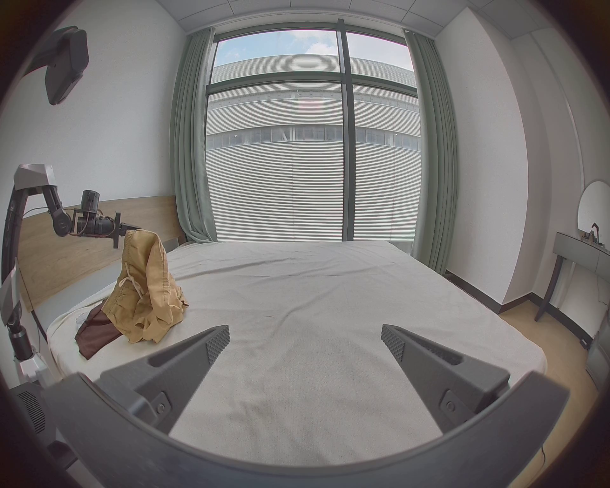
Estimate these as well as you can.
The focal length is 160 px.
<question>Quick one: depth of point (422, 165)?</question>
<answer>126 cm</answer>
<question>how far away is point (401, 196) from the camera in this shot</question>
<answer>141 cm</answer>
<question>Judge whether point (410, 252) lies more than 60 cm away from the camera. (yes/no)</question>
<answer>yes</answer>
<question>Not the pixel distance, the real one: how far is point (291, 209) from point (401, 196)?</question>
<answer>107 cm</answer>
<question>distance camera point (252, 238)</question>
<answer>157 cm</answer>
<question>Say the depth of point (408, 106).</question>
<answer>118 cm</answer>
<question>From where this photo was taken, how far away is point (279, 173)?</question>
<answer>143 cm</answer>
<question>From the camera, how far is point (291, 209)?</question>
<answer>152 cm</answer>
